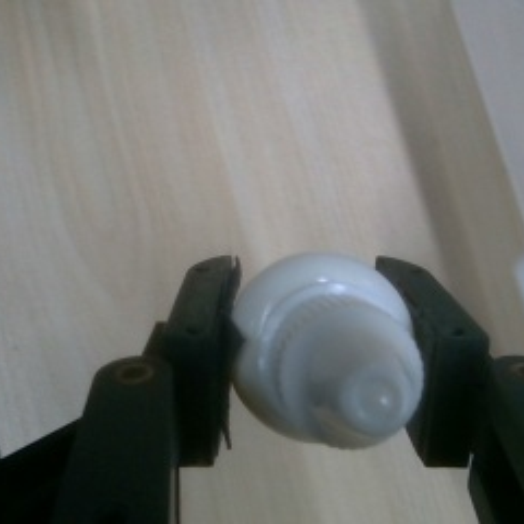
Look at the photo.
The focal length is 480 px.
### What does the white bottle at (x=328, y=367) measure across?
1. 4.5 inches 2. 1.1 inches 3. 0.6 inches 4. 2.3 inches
2

